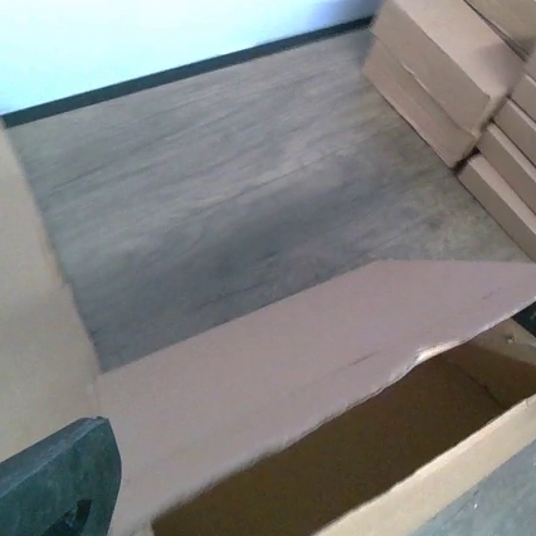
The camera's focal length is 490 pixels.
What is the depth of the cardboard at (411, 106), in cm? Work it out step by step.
True size ≈ 4.3 cm
Endpoints: (402, 116), (426, 92)
Size in the image = sqrt((426 - 402)^2 + (116 - 92)^2) = 34 px
Distance = focal length * true size / size in the image = 490 * 4.3 / 34 = 62.0 cm
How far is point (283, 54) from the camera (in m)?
0.626
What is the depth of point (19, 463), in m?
0.071
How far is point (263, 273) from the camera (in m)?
0.468
